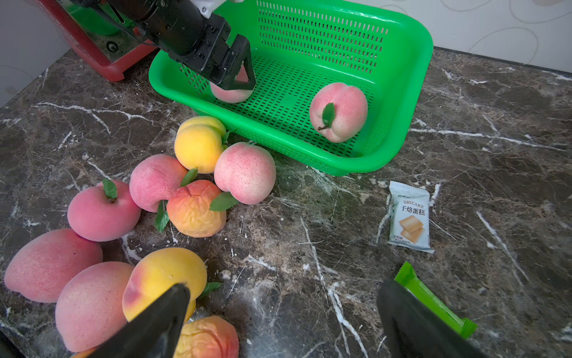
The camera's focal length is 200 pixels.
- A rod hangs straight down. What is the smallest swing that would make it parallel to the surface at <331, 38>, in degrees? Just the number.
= 9
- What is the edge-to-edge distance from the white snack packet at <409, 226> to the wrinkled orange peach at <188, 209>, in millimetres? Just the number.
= 216
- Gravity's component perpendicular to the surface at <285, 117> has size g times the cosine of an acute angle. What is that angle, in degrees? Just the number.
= 0
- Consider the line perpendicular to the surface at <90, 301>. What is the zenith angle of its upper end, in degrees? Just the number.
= 25
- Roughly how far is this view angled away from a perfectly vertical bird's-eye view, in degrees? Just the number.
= 25
